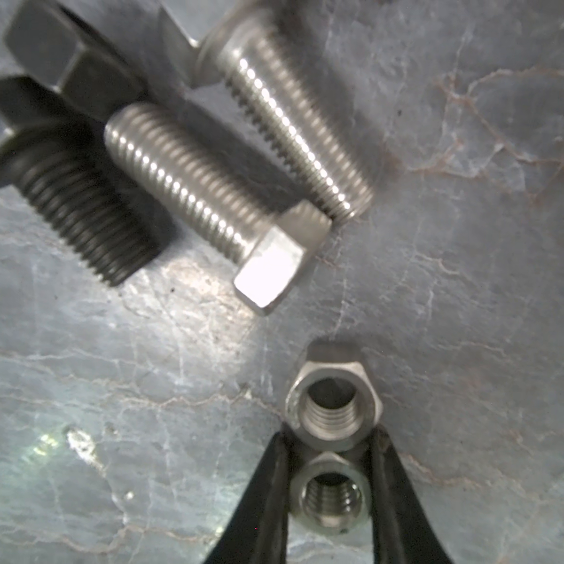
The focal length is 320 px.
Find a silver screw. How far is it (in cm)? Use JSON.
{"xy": [269, 243], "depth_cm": 6.0}
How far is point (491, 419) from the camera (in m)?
0.094
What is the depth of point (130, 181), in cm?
8.1
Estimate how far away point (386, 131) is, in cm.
7.8
